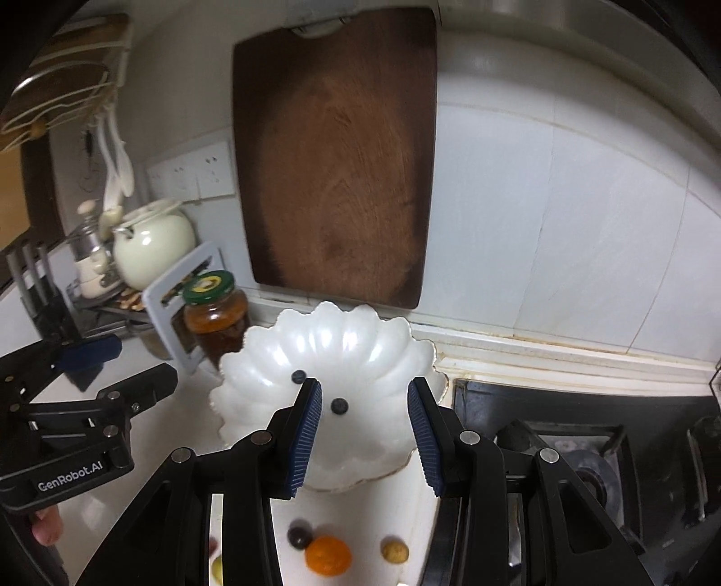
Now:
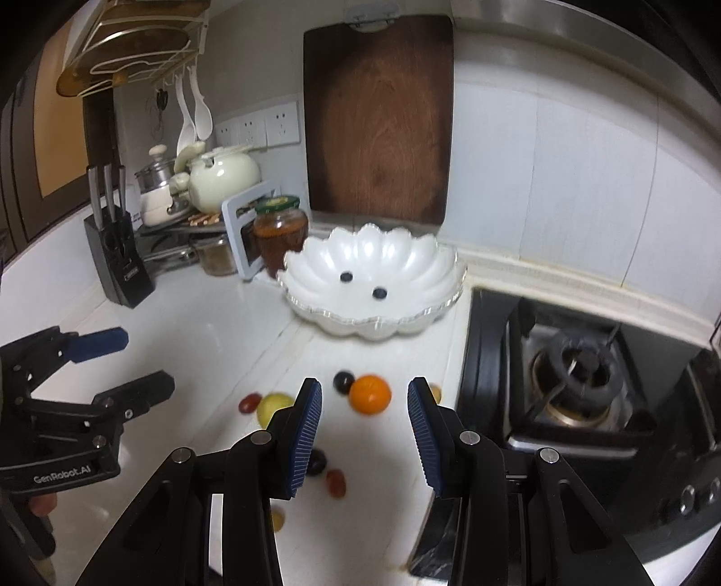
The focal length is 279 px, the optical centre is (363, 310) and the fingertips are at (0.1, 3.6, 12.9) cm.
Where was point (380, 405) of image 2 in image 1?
[339, 570]
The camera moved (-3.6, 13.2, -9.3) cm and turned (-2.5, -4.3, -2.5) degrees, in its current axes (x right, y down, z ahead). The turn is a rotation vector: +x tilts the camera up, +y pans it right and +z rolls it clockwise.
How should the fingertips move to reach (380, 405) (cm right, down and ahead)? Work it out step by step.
Same point in image 1: (339, 570)
Lens distortion: too large to triangulate
Depth ~ 26.9 cm
Right of the camera ~ 1.7 cm
Down from the camera ~ 9.6 cm
From the fingertips = (right, down, depth) - fingertips = (1.7, 9.6, 26.9) - (0.1, 3.6, 12.9) = (1.6, 6.0, 14.0) cm
Between the fingers? no
